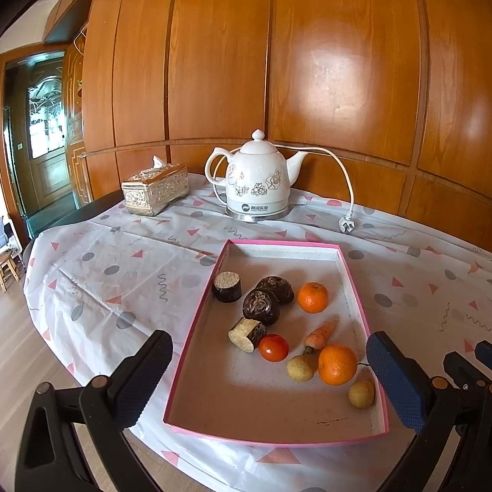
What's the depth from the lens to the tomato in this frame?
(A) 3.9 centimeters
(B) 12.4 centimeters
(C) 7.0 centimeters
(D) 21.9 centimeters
D
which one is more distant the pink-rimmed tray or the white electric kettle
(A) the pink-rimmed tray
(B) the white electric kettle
B
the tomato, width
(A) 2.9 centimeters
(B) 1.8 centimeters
A
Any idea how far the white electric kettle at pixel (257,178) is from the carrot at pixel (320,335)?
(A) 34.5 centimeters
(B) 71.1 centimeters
A
